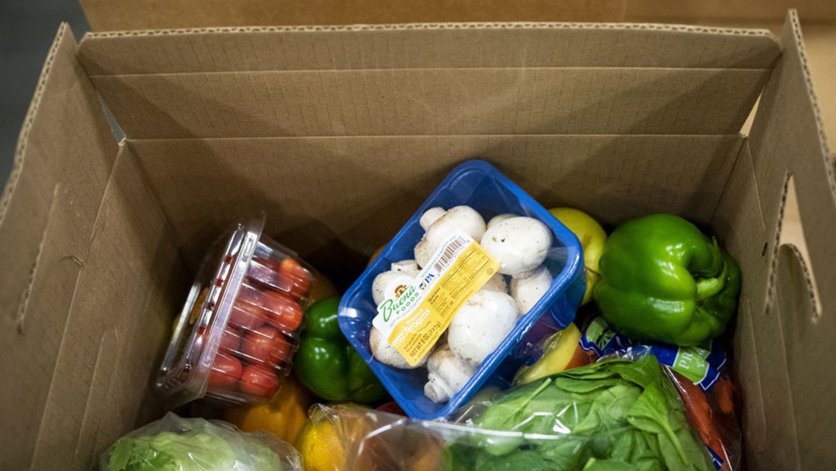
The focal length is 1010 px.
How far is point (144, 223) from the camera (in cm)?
66.9
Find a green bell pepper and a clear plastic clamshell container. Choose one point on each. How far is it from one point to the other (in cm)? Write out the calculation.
Green bell pepper: pixel (666, 281), depth ≈ 61.2 cm
Clear plastic clamshell container: pixel (238, 322), depth ≈ 64.8 cm
Gap across the image ≈ 26.6 cm
Depth gap = 64.8 - 61.2 = 3.6 cm
Total distance = √(gap across the image² + depth gap²) = √(26.6² + 3.6²) = 26.8 cm
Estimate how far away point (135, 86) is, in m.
0.606
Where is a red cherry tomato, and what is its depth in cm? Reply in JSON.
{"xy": [266, 346], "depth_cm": 65.4}
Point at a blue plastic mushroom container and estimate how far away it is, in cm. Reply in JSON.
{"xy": [525, 330], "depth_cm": 59.4}
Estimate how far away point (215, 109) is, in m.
0.616
